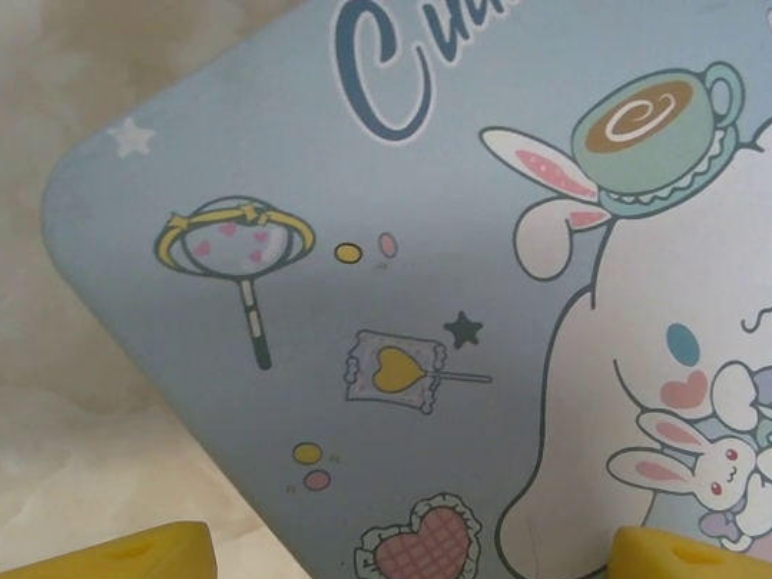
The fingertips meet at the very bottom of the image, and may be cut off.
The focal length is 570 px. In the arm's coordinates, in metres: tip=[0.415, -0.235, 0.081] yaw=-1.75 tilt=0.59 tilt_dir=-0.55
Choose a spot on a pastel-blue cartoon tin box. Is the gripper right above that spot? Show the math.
Pastel-blue cartoon tin box: pixel (494, 283)
Where the gripper would land: (412, 554)
Error right in the image: about 0.011 m
Error up in the image: about 0.045 m
Image right, in the arm's axes = (cos(yaw), sin(yaw)) = (cos(-1.75), sin(-1.75)) = (-0.178, -0.984)
Image up, in the arm's axes = (-sin(yaw), cos(yaw)) = (0.984, -0.178)
Move = error right * image right + error up * image up = 0.011 * (-0.178, -0.984) + 0.045 * (0.984, -0.178) = (0.042, -0.019) m
New position = tip + move = (0.415, -0.235) + (0.042, -0.019) = (0.457, -0.254) m
Length of the move = sqrt(0.042^2 + (-0.019)^2) = 0.046 m
Lined up (within 0.02 m)? 0.046 >= 0.02, so no
